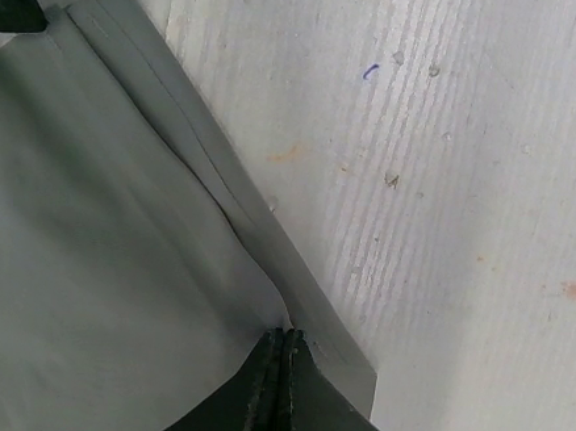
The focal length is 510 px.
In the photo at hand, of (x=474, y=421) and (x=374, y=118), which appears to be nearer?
(x=374, y=118)

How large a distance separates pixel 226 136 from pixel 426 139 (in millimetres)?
57

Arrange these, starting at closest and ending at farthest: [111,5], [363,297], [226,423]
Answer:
[226,423]
[111,5]
[363,297]

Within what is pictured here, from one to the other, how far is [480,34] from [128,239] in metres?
0.114

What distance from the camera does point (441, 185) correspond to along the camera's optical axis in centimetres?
15.0

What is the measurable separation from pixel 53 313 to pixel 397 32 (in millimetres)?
128

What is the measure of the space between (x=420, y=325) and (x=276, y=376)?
0.073 m

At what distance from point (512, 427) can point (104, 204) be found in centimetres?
15.3

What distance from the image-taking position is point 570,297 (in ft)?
0.523

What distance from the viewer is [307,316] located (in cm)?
15.8

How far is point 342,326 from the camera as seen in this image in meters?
0.160

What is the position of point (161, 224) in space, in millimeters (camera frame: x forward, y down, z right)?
(148, 3, -36)

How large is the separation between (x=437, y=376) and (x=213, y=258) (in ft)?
0.276

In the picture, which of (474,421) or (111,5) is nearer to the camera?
(111,5)

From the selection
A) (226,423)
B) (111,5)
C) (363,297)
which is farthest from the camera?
(363,297)

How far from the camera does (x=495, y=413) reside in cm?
16.9

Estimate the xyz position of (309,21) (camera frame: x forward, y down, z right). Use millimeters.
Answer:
(140, -51, 6)

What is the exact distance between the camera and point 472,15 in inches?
5.49

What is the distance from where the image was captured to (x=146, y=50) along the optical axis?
0.457 feet

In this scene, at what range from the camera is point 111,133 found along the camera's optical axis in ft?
0.466

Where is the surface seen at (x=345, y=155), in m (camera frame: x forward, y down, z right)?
(0.148, -0.017, 0.016)

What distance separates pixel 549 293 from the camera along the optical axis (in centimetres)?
15.9

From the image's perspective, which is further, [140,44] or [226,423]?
[140,44]
